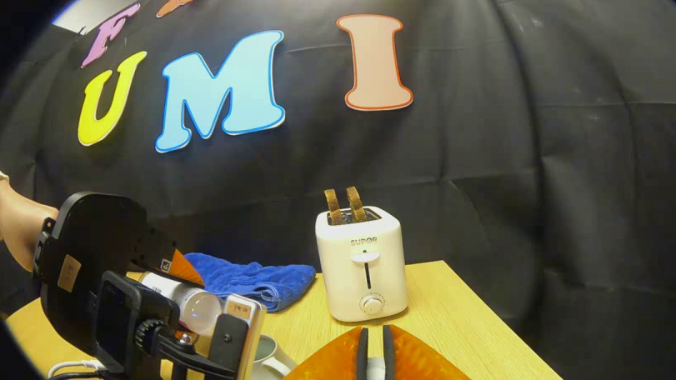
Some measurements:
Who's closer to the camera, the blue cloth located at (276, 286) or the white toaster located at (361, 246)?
white toaster

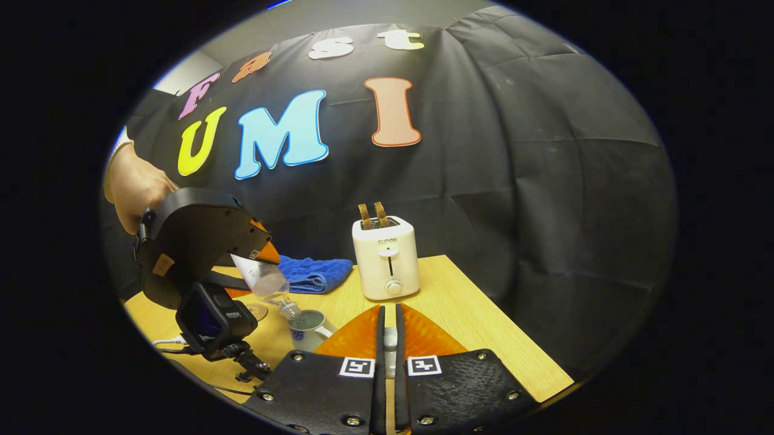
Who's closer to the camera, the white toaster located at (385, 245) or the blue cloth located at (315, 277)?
white toaster

